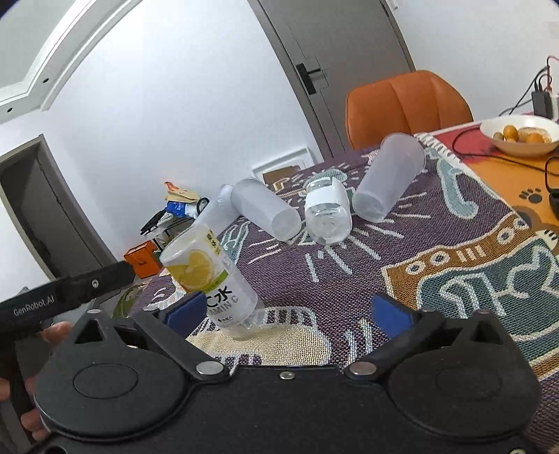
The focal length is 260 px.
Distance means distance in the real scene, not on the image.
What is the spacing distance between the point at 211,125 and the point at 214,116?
0.255 feet

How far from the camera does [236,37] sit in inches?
54.58

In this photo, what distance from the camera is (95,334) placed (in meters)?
0.068

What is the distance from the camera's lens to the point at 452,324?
0.074m

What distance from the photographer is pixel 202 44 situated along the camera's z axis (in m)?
1.417

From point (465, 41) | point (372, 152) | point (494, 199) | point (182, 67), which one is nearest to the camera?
point (494, 199)

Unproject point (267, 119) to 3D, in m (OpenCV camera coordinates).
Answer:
(-0.134, -0.778, 1.690)

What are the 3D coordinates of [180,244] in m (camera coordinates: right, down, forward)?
(-0.103, 0.012, 0.236)

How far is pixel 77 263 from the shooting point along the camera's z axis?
89.60 inches

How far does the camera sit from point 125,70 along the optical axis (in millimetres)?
1500

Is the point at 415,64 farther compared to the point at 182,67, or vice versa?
the point at 182,67

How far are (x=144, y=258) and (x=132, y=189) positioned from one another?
27.38 inches

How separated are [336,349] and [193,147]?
76.59 inches

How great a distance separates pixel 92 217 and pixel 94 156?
2.399 feet

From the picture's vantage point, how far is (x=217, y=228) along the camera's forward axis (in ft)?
1.780

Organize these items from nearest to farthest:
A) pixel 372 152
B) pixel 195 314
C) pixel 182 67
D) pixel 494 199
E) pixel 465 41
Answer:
pixel 195 314 < pixel 494 199 < pixel 372 152 < pixel 465 41 < pixel 182 67

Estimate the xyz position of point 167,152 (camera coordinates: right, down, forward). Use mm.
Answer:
(-954, -636, 1867)

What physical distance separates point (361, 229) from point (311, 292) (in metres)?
0.118

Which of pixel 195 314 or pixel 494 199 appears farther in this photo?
pixel 494 199

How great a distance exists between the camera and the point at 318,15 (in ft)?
4.120

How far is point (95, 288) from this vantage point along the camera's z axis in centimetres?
13.5

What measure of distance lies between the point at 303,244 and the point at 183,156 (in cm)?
182.5
